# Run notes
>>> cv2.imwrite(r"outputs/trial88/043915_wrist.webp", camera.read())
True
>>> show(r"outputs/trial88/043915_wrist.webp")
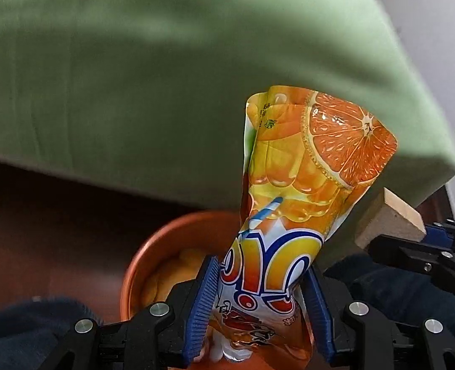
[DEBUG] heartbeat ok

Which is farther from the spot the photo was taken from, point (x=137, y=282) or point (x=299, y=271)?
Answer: Point (x=137, y=282)
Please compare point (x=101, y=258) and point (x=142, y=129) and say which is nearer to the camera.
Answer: Point (x=142, y=129)
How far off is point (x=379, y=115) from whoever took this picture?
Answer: ~19.6 cm
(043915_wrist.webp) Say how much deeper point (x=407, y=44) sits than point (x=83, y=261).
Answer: ~86.7 cm
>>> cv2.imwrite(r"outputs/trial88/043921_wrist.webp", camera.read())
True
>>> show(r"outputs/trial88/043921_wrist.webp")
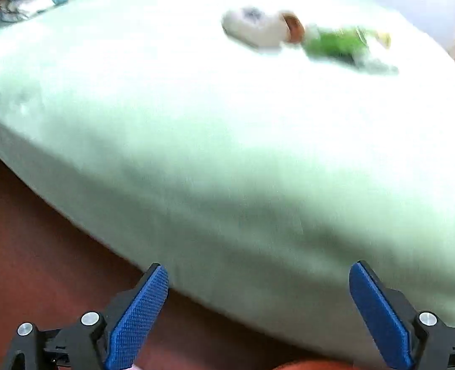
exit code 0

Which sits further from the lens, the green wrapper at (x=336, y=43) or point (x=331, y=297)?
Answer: The green wrapper at (x=336, y=43)
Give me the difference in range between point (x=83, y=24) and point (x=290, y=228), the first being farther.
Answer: ~22.3 cm
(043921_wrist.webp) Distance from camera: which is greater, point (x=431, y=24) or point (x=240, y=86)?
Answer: Point (x=431, y=24)
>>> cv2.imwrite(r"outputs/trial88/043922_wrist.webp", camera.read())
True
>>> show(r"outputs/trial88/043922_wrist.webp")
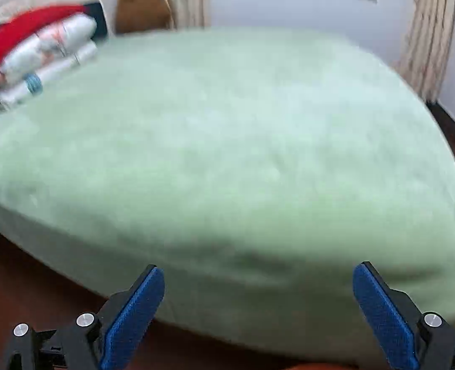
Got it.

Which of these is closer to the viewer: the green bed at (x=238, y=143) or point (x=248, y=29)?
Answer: The green bed at (x=238, y=143)
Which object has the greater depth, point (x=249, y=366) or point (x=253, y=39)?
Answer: Point (x=253, y=39)
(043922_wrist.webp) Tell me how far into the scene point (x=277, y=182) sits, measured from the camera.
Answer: ~27.8 cm
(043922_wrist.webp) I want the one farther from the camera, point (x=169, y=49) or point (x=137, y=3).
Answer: Point (x=137, y=3)
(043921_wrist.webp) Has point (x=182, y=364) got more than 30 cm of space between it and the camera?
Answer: Yep
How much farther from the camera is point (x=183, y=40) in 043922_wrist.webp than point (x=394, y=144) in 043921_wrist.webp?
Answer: 107.9 cm
